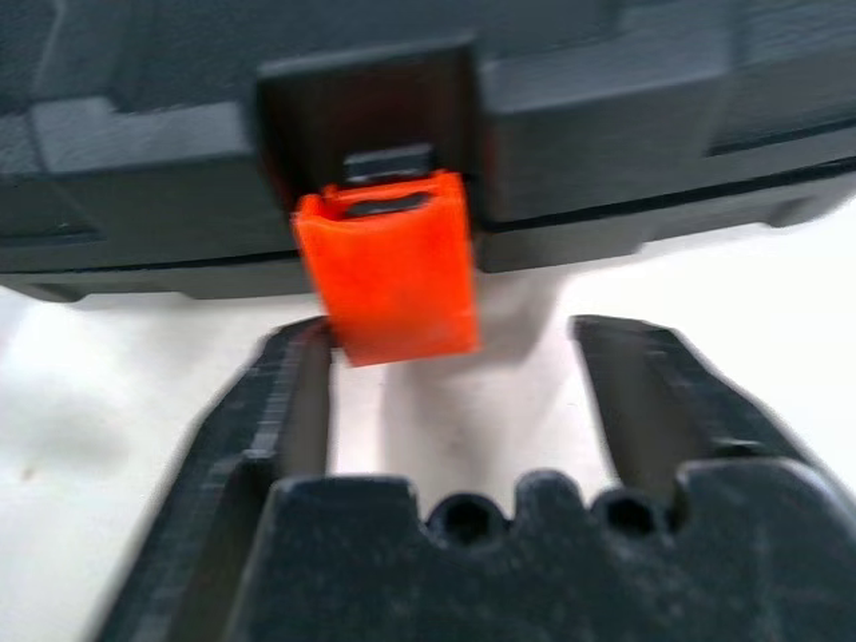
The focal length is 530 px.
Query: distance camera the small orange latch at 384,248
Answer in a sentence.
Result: The small orange latch at 384,248 sits 8.6 cm from the camera.
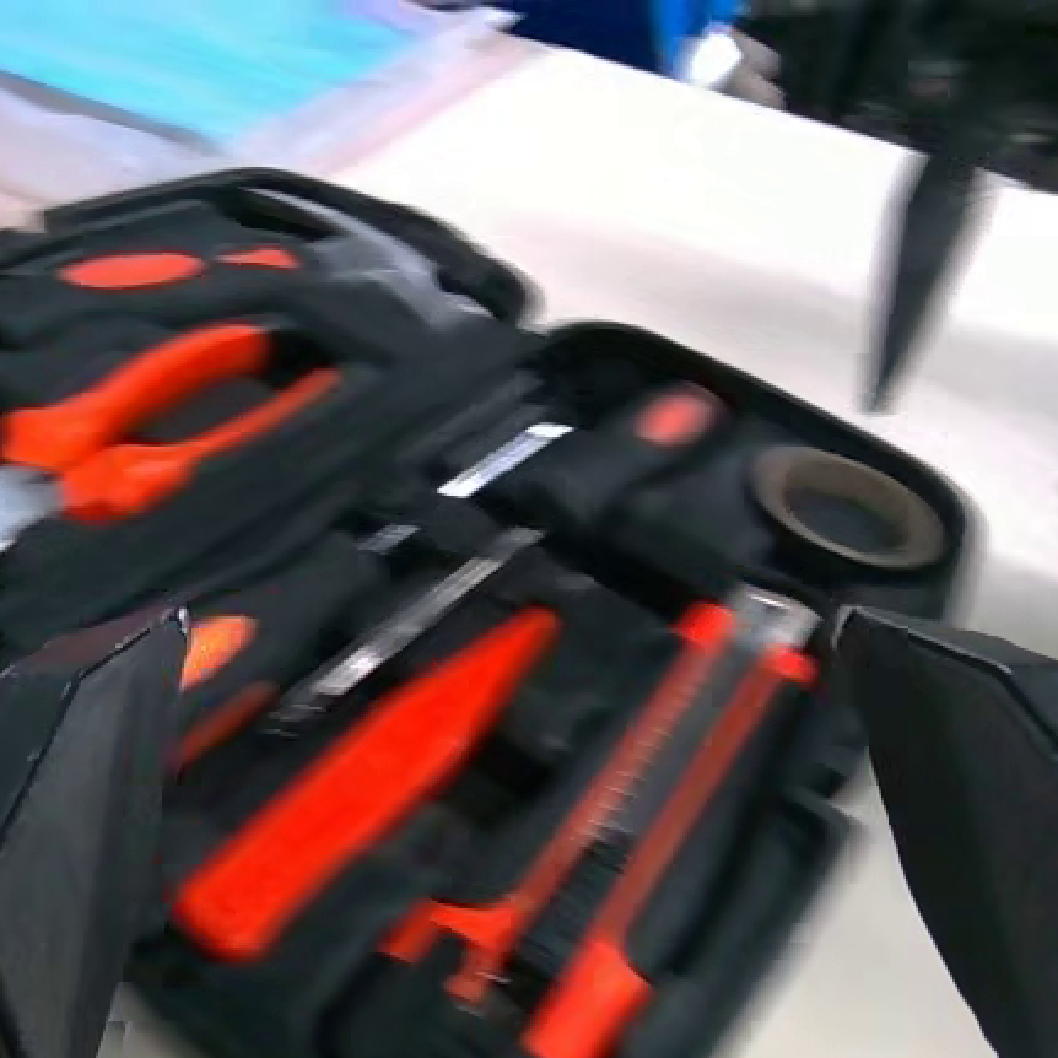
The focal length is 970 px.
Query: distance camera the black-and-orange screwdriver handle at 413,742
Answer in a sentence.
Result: The black-and-orange screwdriver handle at 413,742 sits 18.3 cm from the camera.
